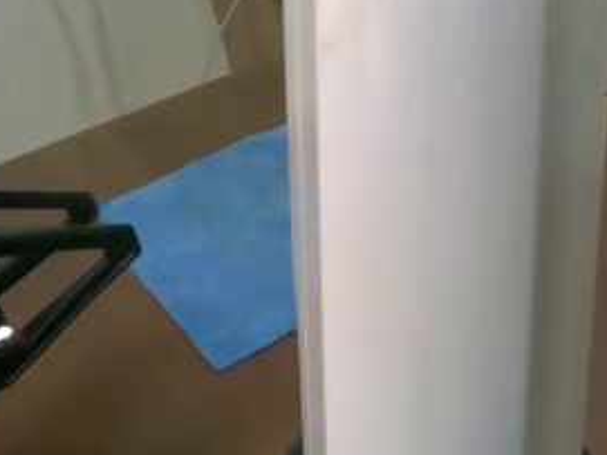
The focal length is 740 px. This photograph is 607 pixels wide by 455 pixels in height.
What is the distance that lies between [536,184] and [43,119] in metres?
1.80

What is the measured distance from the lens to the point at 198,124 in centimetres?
87.9

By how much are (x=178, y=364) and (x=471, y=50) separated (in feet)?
1.70

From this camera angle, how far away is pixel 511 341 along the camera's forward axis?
5.6 centimetres

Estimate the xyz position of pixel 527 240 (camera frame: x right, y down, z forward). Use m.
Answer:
(0.017, 0.001, 0.055)

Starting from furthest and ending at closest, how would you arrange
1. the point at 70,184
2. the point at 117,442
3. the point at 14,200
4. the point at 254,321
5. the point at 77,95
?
the point at 77,95, the point at 70,184, the point at 254,321, the point at 117,442, the point at 14,200

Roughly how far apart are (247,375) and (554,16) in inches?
19.20

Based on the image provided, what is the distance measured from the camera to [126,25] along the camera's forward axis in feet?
5.74

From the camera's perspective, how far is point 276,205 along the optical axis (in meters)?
0.69

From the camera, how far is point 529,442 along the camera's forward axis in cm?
5.9

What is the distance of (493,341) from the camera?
0.184 ft

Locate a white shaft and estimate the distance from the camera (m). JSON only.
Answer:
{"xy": [435, 193], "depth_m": 0.054}

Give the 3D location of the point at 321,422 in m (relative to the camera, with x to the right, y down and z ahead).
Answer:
(0.002, 0.017, 0.063)

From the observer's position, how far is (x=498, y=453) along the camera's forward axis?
5.8 centimetres

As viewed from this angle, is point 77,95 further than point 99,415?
Yes

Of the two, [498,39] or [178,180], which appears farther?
[178,180]

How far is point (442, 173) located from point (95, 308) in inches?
23.92

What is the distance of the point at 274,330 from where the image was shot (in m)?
0.55
